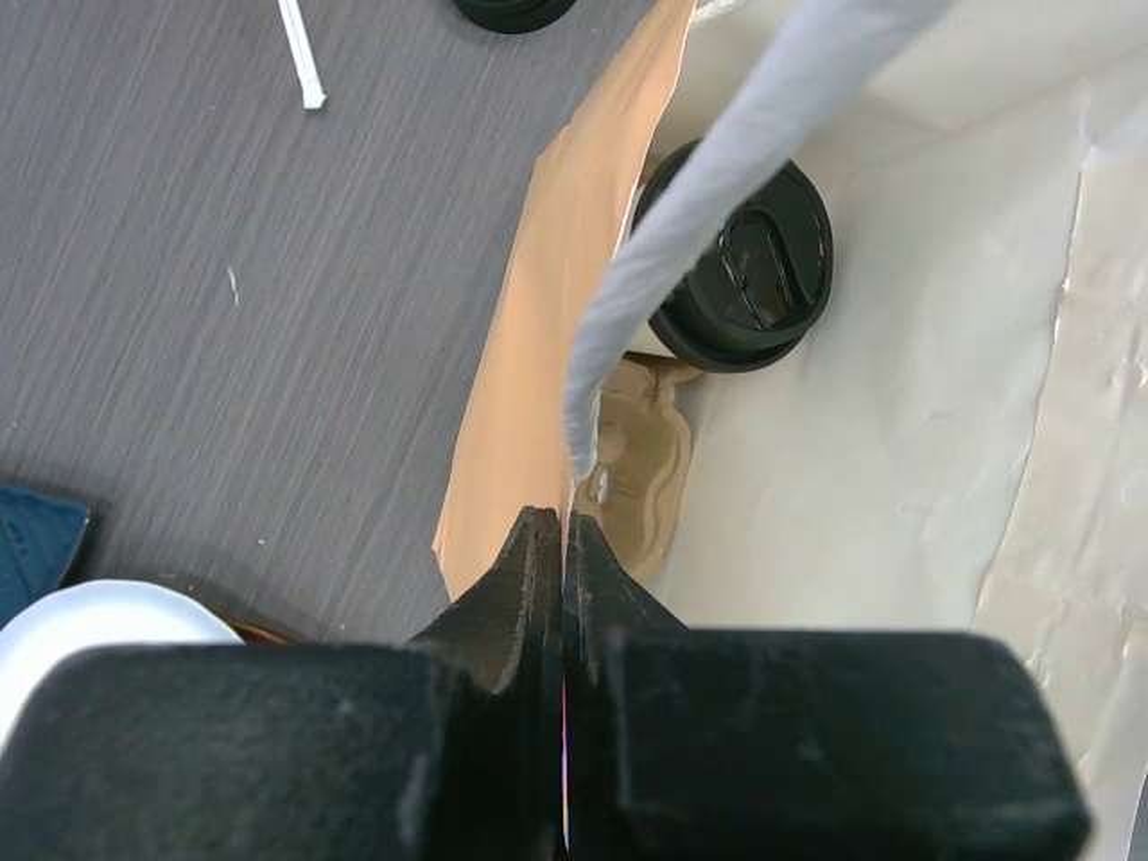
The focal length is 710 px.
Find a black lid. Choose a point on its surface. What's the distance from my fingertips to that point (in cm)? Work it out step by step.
Where the fingertips would meet: at (559, 520), depth: about 14.9 cm
Black lid: at (756, 291), depth: about 25.9 cm
Ahead = object depth - fingertip depth = 25.9 - 14.9 = 11.0 cm
Right of the fingertips: about 7.0 cm
Down from the fingertips: about -7.1 cm
Straight-line distance = sqrt(ahead^2 + right^2 + down^2) = sqrt(11.0^2 + 7.0^2 + (-7.1)^2) = 14.8 cm
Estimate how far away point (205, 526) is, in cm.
43.6
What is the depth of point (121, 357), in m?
0.443
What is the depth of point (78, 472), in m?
0.446
